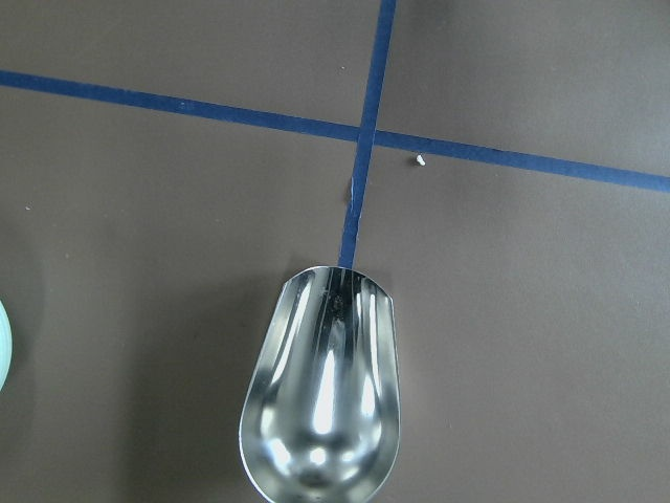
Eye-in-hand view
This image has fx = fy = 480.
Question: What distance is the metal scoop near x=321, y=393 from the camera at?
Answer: Around 303mm.

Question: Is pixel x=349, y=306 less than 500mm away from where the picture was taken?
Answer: yes

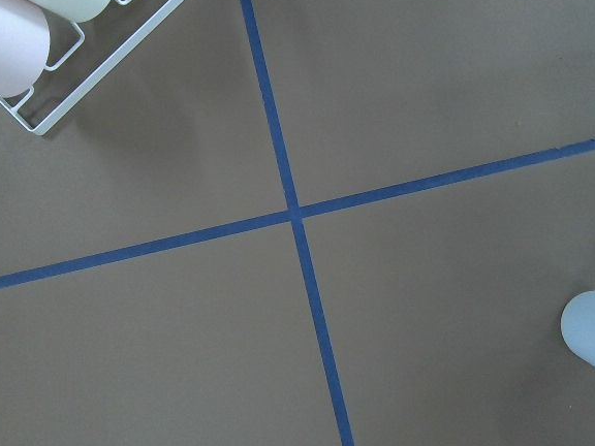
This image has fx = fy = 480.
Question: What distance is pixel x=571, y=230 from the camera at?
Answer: Around 406mm.

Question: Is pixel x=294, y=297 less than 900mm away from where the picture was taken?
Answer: yes

